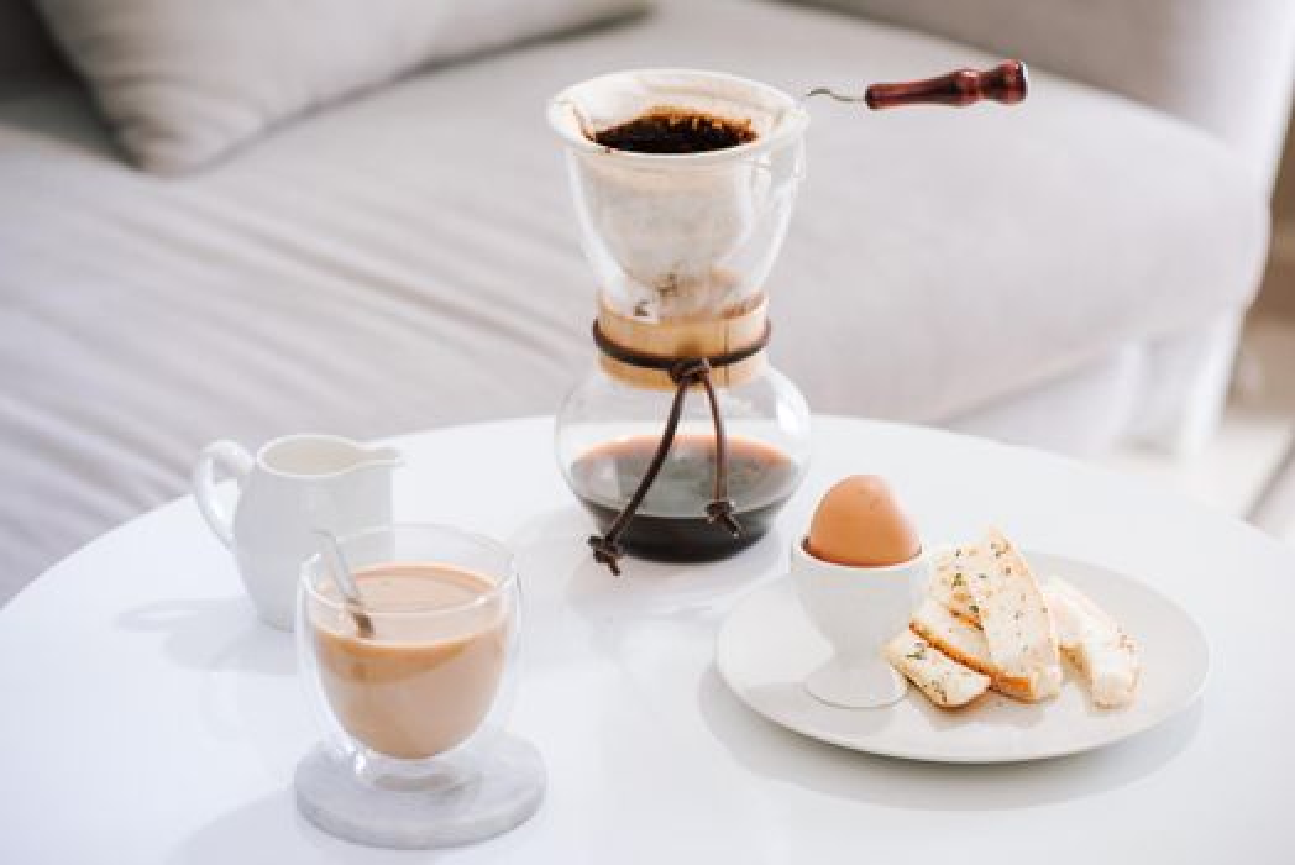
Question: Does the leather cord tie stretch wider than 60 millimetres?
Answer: Yes

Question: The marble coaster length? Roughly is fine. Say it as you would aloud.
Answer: Ninety-one millimetres

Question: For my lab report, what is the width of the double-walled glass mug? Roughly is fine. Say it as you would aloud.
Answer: Seventy-five millimetres

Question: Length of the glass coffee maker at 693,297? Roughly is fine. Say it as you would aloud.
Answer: Two hundred five millimetres

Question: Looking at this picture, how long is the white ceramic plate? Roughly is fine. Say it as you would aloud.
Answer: One hundred eighty-five millimetres

